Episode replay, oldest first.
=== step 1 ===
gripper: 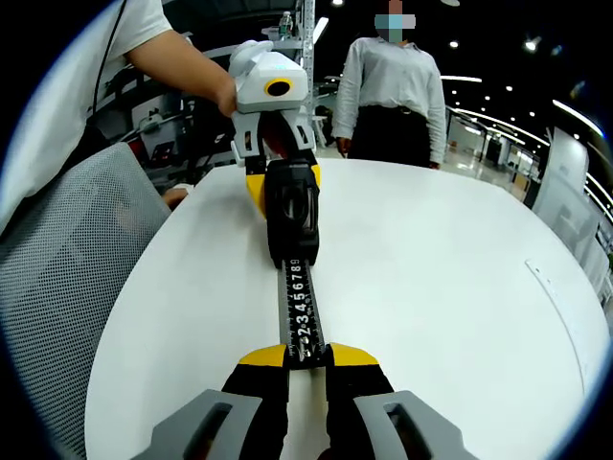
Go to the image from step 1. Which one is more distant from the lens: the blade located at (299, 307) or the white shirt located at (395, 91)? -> the white shirt
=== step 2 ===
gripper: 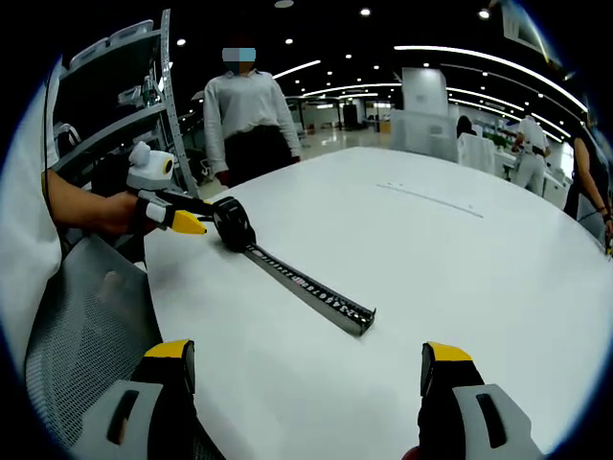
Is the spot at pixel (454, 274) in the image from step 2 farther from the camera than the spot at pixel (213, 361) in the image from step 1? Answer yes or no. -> yes
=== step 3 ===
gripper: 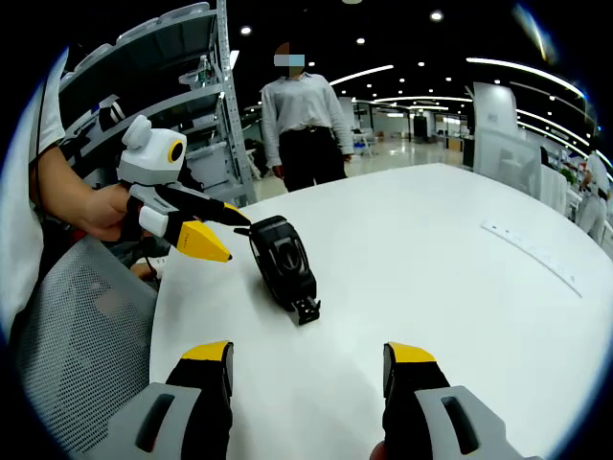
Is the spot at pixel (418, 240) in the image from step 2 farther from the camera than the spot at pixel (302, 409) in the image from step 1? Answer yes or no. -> yes
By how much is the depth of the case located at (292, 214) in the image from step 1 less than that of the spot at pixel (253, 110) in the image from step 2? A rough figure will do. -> 67 cm
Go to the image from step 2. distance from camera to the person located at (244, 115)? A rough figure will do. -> 85 cm
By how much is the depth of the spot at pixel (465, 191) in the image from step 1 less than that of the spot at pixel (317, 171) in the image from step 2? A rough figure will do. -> 27 cm
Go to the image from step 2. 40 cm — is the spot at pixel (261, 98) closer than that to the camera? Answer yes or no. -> no
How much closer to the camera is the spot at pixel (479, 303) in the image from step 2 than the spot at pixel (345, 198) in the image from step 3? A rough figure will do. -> 34 cm
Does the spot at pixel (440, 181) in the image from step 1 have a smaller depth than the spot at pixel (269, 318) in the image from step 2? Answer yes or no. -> no
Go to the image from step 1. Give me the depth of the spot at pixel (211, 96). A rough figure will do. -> 24 cm
